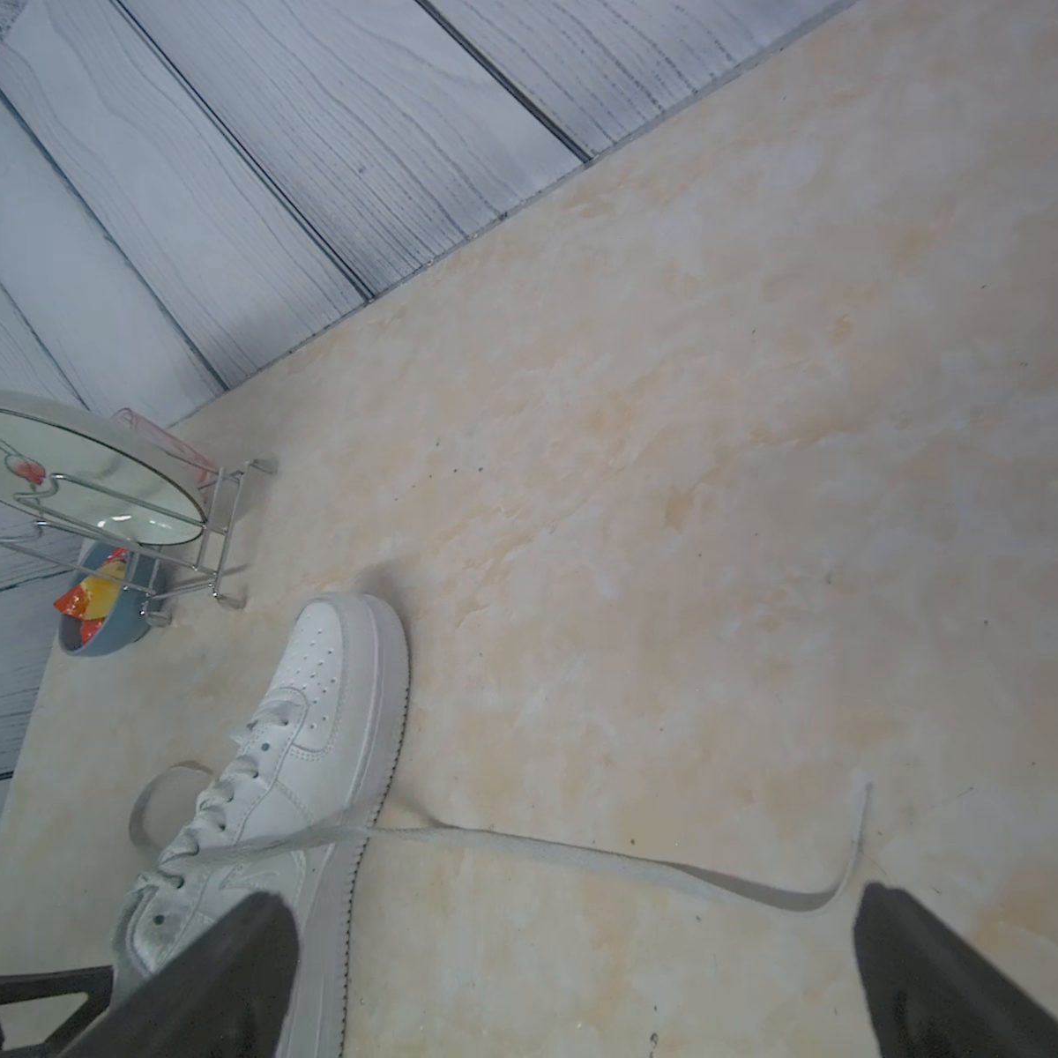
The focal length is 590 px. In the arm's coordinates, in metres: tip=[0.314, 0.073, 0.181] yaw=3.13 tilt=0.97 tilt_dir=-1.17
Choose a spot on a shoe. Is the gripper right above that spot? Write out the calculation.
Shoe: at (309, 769)
Spot straight below the gripper: (803, 862)
Gap right in the picture ≈ -0.229 m
Gap up in the picture ≈ 0.036 m
Picture right, in the arm's axes = (cos(yaw), sin(yaw)) = (cos(3.13), sin(3.13)) = (-1.000, 0.012)
Picture up, in the arm's axes = (-sin(yaw), cos(yaw)) = (-0.012, -1.000)
Move = gap right × picture right + gap up × picture up = -0.229 × (-1.000, 0.012) + 0.036 × (-0.012, -1.000) = (0.229, -0.039) m
Goal = tip + move = (0.314, 0.073) + (0.229, -0.039) = (0.543, 0.034) m
Length of the move = √(0.229² + (-0.039)²) = 0.232 m
Lined up (within 0.02 m)? 0.232 ≥ 0.02, so no
